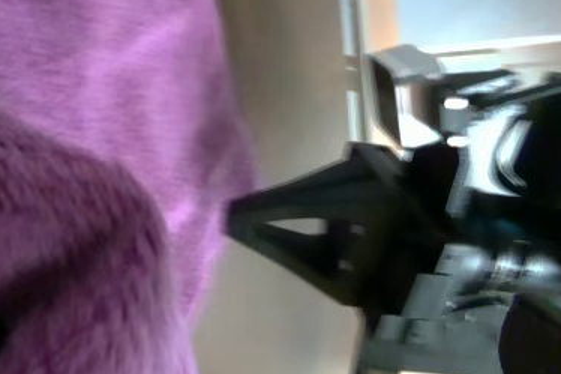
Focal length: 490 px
How much reach is still needed along the approach axis to get level with the purple cloth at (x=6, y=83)?
a) 0.07 meters b) 0.04 meters
a) 0.07 meters
How far must I translate sideways so my jaws align with the purple cloth?
a) right by 0.08 meters b) left by 0.08 meters
b) left by 0.08 meters
